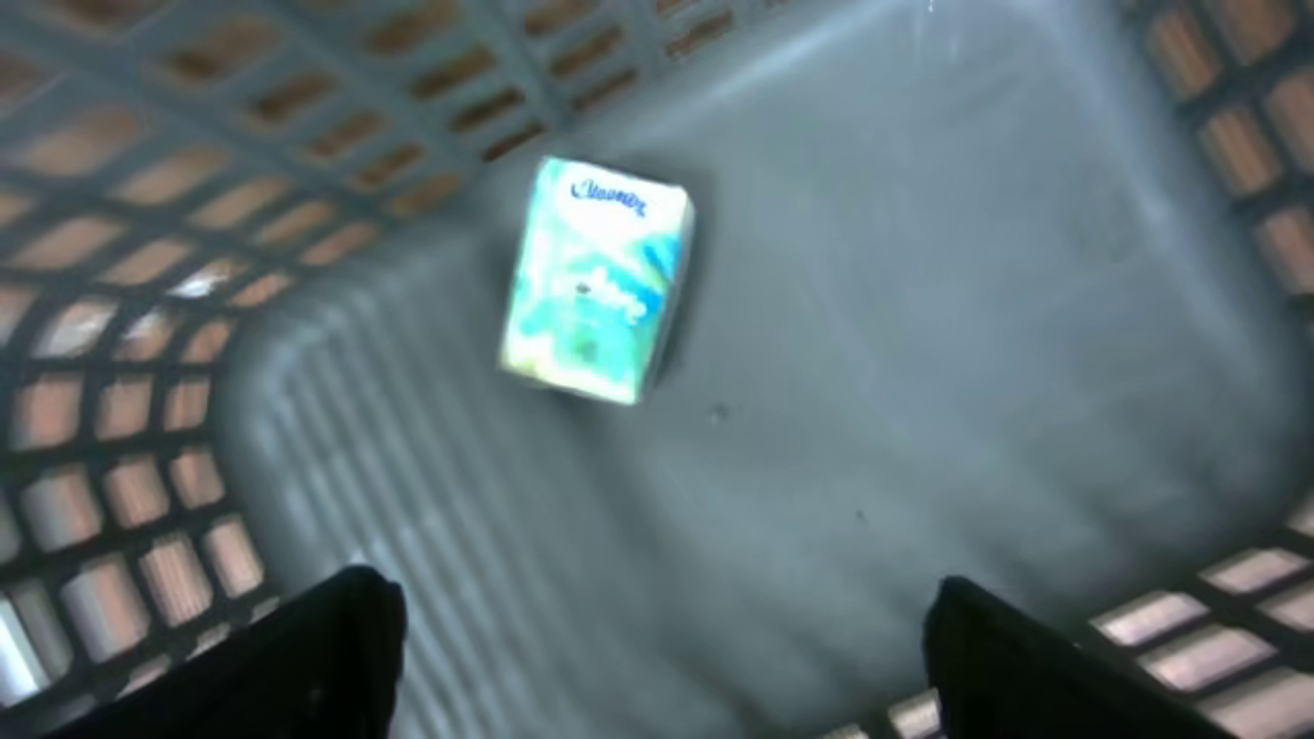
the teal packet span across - 5 cm
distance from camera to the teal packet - 22 cm
